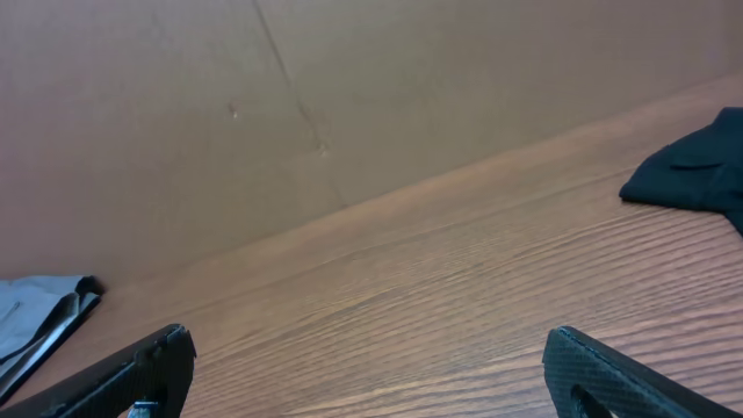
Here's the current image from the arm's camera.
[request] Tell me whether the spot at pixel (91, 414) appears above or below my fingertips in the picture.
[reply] Below
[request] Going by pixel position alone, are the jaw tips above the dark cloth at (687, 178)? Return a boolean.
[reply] False
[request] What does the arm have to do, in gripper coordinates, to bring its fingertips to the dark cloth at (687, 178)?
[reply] Right 312mm; down 55mm; forward 276mm
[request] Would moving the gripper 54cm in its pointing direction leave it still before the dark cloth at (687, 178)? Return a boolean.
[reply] False
